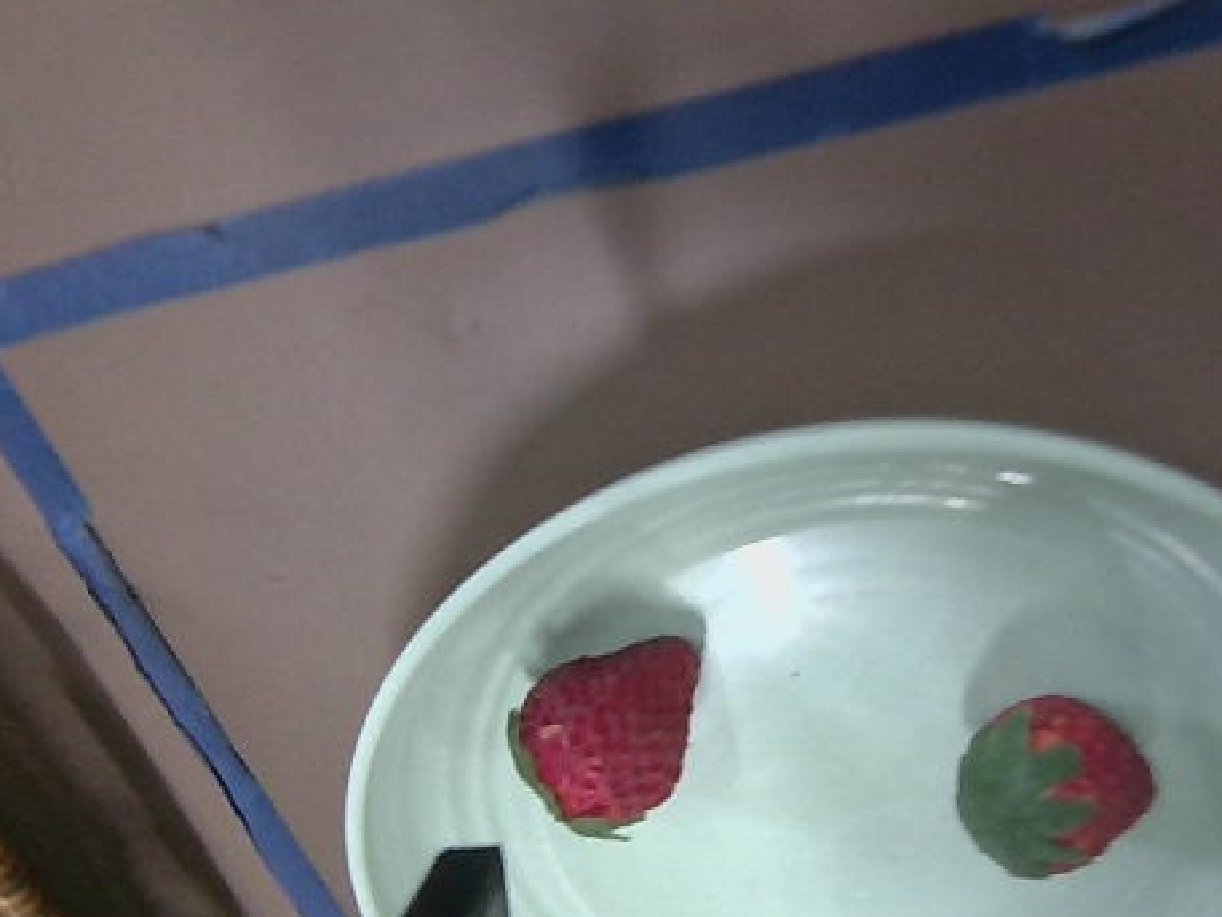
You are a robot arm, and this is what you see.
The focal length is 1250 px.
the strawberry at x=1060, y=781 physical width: 3 cm
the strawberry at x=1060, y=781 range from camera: 21 cm
